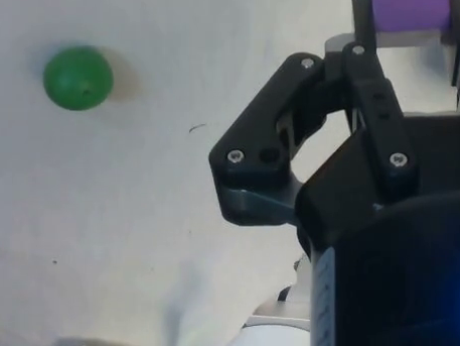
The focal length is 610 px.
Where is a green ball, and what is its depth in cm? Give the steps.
Pixel: (78, 78)
Endpoints: (78, 47), (78, 109)
Apparent size = 109 - 47 = 62 px
Real size: about 4.1 cm
Distance from the camera = focal length * real size / apparent size = 610 * 4.1 / 62 = 40.3 cm
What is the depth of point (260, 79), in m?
0.46
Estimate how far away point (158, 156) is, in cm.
50.3
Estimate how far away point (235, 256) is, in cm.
58.7
